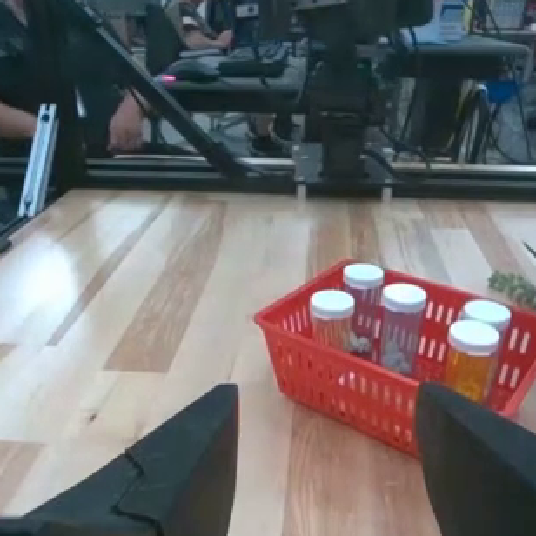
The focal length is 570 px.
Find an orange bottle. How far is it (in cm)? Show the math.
Position in the image: (470, 361)
Edge pixels: (447, 357), (497, 362)
Size in the image = sqrt((497 - 447)^2 + (362 - 357)^2) = 50 px
Physical size: about 2.6 cm
Distance from the camera = focal length * physical size / size in the image = 570 * 2.6 / 50 = 29.6 cm
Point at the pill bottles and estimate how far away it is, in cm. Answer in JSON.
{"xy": [406, 322], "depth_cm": 35.0}
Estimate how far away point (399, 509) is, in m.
0.283
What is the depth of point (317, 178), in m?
0.717
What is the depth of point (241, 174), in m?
0.739
